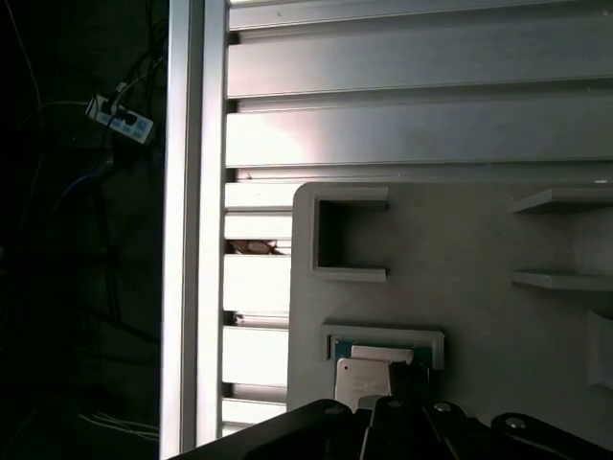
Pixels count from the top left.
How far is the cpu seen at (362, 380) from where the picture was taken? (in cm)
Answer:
It's 17.5 cm away.
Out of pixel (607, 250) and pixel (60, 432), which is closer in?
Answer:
Pixel (607, 250) is closer.
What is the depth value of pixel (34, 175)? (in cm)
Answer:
Its depth is about 129.7 cm.
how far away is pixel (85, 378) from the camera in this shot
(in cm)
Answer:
Depth: 119.1 cm.
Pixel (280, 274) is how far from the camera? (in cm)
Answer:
About 20.7 cm.
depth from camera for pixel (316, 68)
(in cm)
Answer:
Around 20.6 cm.
